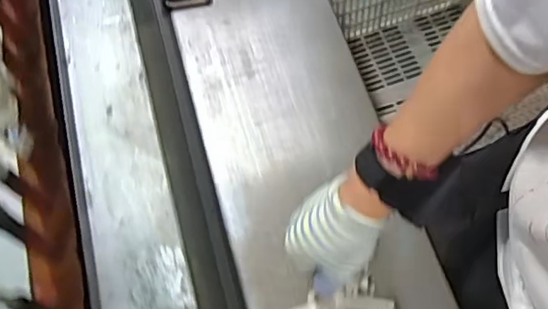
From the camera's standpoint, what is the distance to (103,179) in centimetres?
57.9

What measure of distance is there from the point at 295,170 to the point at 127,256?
27.2 centimetres

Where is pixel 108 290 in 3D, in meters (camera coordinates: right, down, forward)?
(-0.159, 0.130, 0.535)

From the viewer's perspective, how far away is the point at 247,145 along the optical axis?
0.767 m

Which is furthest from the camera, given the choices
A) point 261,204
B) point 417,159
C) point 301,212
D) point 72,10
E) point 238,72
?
point 238,72

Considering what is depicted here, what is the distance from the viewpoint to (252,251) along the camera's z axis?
0.716 m

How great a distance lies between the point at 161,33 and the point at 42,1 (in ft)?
0.719

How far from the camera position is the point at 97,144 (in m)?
0.595

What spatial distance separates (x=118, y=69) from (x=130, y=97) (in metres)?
0.041

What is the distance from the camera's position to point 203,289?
0.691 m

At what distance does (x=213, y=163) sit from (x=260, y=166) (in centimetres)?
6.8

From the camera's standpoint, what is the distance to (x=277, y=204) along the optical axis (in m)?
0.727

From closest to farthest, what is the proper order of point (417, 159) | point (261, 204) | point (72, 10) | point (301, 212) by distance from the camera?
point (417, 159) → point (301, 212) → point (72, 10) → point (261, 204)

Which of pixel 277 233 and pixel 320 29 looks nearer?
pixel 277 233

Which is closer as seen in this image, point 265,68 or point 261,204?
point 261,204

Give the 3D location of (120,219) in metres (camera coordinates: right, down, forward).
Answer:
(-0.156, 0.065, 0.559)

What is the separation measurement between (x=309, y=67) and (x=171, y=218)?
36.7 centimetres

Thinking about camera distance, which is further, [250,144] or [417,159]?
[250,144]

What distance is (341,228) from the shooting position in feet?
1.547

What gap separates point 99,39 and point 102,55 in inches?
0.96

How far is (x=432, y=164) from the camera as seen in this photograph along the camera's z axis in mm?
428

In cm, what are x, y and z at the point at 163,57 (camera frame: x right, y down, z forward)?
(-16.5, -14.4, 81.0)

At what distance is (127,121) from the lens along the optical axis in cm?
59.9
